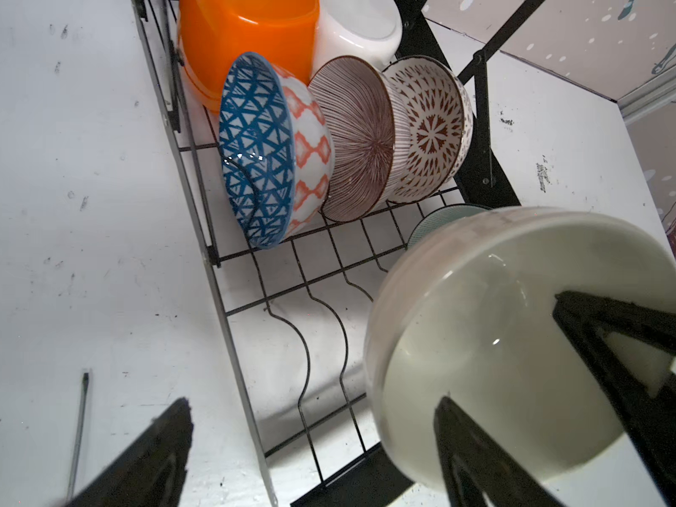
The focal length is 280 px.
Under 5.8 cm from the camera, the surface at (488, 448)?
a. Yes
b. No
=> b
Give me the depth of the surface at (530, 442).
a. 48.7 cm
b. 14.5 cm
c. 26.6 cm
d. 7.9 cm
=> b
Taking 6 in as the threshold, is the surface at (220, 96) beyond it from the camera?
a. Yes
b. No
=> a
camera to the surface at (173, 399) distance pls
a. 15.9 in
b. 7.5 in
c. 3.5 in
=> b
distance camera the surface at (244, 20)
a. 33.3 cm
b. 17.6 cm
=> b
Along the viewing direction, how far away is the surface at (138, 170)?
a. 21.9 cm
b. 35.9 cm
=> a
